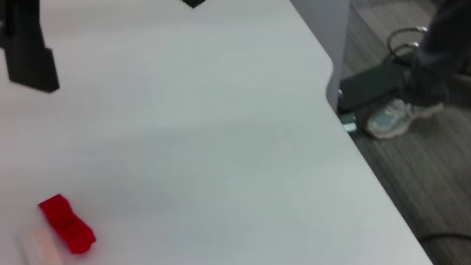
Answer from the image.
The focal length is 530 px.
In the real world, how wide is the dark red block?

~0.6 in

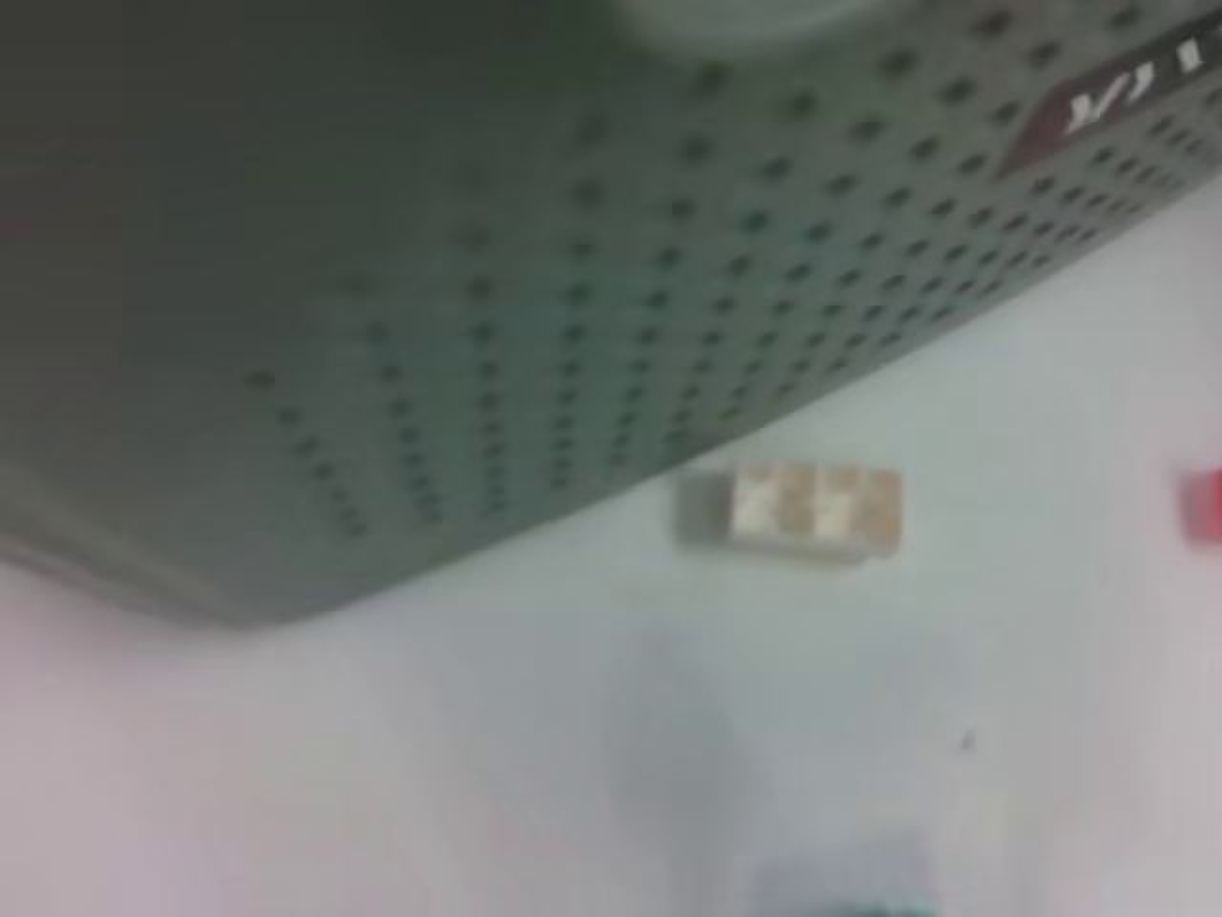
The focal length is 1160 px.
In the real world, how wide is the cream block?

~0.7 in

